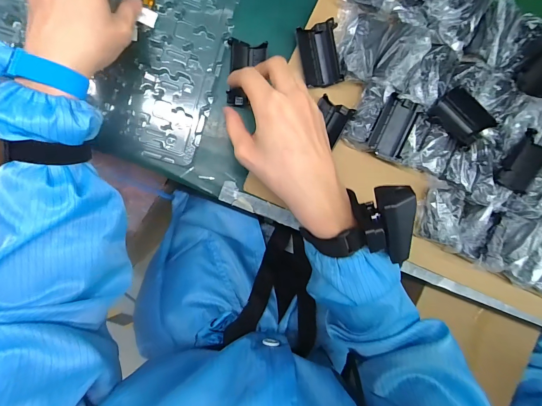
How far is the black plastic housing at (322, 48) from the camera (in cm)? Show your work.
Edges: (316, 23), (324, 87)
Real size: about 7.6 cm
Size in pixels = sqrt((324 - 316)^2 + (87 - 23)^2) = 64 px
Focal length: about 310 px
Distance from the camera = focal length * real size / size in pixels = 310 * 7.6 / 64 = 36.8 cm
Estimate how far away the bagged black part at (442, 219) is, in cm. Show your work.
Edges: (451, 188), (451, 250)
Real size: about 8.3 cm
Size in pixels = 250 - 188 = 62 px
Distance from the camera = focal length * real size / size in pixels = 310 * 8.3 / 62 = 41.5 cm
